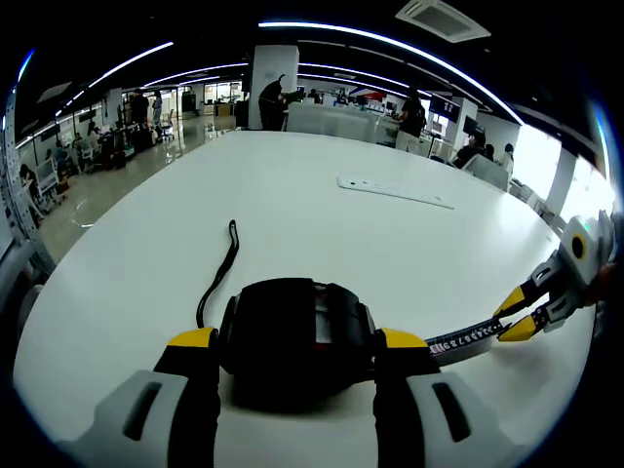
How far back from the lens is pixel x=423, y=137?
~8.7 ft
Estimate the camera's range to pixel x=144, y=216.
~0.8 ft
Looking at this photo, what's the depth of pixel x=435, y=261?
~0.8 ft
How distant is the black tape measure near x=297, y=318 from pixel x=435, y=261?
~0.8 ft
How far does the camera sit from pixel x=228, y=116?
~15.6 ft
